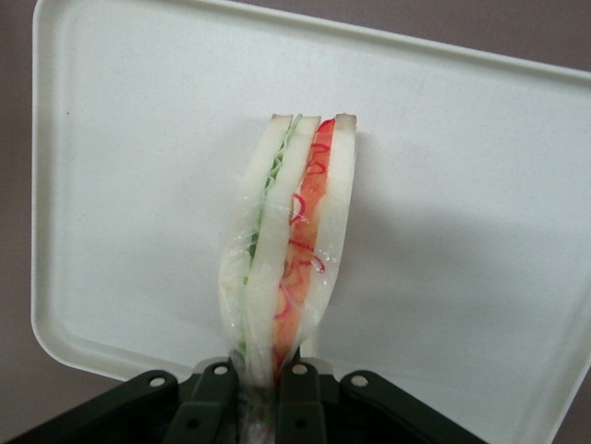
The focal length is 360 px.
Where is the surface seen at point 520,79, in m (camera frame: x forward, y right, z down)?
(0.197, 0.123, -0.082)

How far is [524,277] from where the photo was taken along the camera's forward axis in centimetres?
22.3

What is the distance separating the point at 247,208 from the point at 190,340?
0.154 meters

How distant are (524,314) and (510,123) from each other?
0.121 metres

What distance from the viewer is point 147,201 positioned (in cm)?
24.3

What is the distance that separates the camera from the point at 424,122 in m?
0.209

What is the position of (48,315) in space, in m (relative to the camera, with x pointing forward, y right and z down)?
(0.272, -0.191, 0.068)

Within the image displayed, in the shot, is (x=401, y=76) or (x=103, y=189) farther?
(x=103, y=189)

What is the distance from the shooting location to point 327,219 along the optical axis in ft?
0.496

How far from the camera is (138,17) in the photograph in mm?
215

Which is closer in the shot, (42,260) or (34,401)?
(42,260)

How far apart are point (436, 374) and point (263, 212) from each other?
0.181 metres

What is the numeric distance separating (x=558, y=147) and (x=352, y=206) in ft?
0.398

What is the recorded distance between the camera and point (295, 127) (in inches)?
7.27

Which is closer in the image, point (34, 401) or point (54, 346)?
point (54, 346)

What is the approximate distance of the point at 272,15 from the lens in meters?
0.205

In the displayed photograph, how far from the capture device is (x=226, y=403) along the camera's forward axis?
9.6 centimetres

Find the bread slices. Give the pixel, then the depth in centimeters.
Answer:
[277,240], 14.5 centimeters
